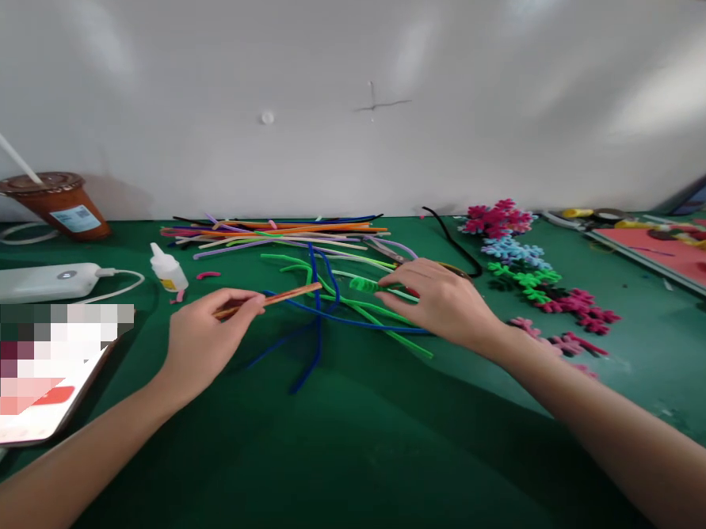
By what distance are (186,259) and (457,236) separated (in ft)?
1.68

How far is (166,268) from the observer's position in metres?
0.28

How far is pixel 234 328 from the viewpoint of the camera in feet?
0.67

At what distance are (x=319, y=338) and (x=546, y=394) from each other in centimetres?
20.5

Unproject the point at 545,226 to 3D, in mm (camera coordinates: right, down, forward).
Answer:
(447, -117, 653)

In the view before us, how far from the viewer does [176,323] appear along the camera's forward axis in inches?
7.65

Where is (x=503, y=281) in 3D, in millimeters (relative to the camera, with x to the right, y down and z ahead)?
(233, 37, 423)

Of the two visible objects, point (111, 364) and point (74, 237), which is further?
point (74, 237)

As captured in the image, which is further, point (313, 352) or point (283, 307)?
point (283, 307)

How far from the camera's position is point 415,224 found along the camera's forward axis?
558 mm

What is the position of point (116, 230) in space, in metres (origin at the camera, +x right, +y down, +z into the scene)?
(-0.444, -0.084, 0.406)

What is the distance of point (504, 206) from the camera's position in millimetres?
517

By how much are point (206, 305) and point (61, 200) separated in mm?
363

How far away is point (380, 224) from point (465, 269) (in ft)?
0.69

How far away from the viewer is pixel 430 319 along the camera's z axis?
0.769 feet

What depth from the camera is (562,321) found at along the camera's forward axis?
1.247ft

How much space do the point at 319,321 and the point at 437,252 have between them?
292mm

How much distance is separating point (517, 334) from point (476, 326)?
38 mm

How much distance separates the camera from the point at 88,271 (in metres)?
0.29

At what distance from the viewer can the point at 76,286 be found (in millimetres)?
267
